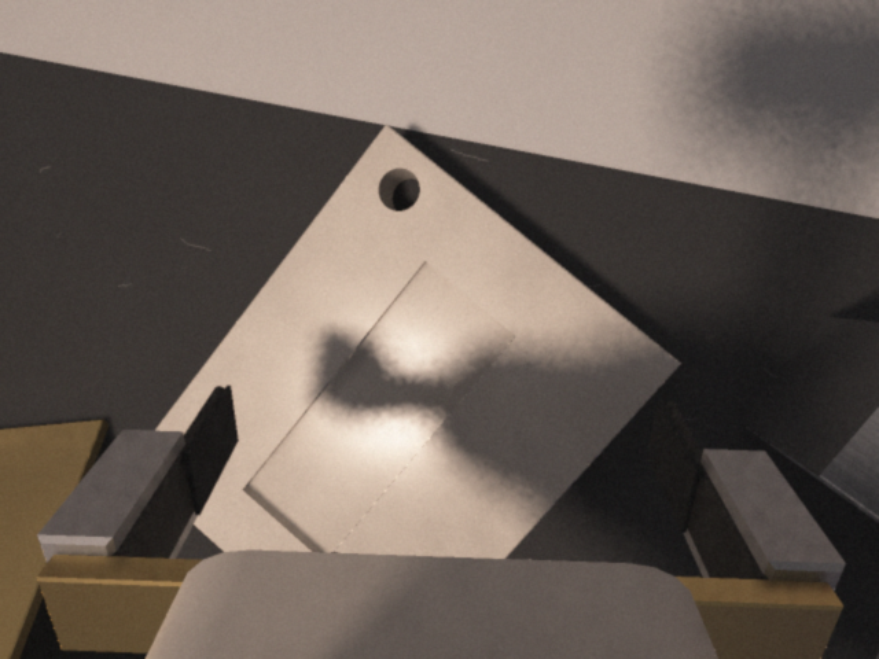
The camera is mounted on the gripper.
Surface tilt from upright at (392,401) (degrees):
90
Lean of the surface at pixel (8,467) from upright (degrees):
48
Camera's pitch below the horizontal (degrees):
81
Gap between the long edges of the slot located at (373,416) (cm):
4
